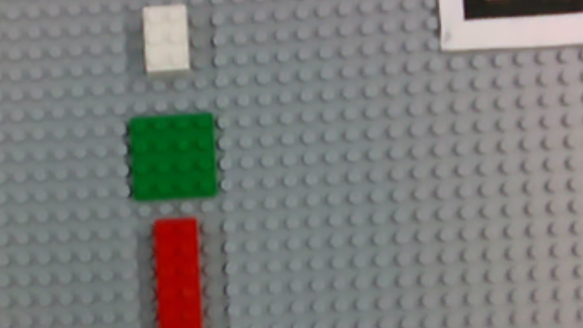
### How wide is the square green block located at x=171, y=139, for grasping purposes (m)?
Just about 0.032 metres.

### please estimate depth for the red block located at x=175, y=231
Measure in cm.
I'd say 28.4 centimetres.

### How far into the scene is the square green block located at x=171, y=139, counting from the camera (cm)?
The square green block located at x=171, y=139 sits about 29.0 centimetres away.

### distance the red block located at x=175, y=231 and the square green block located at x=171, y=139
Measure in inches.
Straight line: 1.4 inches.

